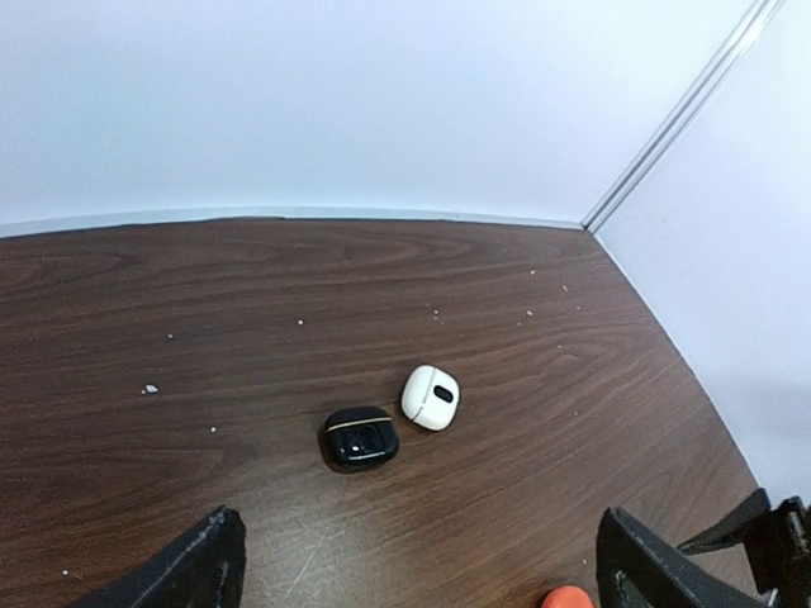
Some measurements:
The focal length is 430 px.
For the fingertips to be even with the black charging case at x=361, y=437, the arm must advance seven inches.
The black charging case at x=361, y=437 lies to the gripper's left.
